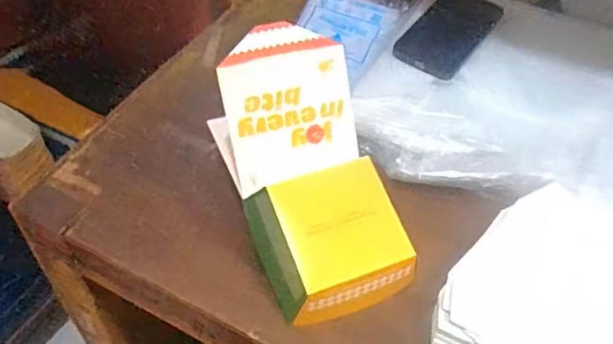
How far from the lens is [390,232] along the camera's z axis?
0.448 metres

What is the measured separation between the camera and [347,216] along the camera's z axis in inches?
17.72

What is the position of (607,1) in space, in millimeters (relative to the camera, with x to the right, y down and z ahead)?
(336, -190, 669)

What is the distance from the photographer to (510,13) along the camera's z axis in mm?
688

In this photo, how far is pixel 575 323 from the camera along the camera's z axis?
1.488 feet

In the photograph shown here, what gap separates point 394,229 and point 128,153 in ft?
0.879

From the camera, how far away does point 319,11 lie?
0.683m

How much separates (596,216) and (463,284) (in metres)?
0.140

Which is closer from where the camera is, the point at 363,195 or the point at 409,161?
the point at 363,195

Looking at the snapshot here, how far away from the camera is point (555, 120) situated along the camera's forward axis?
0.600m

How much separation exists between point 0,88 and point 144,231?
31.36 inches

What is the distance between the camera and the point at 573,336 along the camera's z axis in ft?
1.463

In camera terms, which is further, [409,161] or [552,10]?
[552,10]

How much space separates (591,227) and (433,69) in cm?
23.0

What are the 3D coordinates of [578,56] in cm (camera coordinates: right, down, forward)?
(29.7, -12.6, 65.4)

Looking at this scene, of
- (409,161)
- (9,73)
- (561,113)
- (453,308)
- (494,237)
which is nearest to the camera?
(453,308)

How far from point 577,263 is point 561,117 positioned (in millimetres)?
181

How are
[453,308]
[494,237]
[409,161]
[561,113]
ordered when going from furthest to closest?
1. [561,113]
2. [409,161]
3. [494,237]
4. [453,308]

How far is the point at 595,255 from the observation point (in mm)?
485

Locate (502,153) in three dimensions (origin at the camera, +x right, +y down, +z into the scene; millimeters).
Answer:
(177, -17, 540)

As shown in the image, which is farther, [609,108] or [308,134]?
[609,108]

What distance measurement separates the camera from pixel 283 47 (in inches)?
18.96

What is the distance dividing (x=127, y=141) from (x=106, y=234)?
9.3 centimetres
